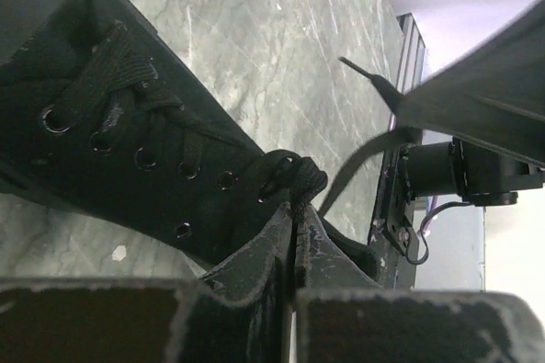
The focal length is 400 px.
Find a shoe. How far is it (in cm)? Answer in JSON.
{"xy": [75, 119], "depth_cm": 12.5}
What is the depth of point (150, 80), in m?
0.151
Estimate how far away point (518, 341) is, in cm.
3.1
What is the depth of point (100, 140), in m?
0.133
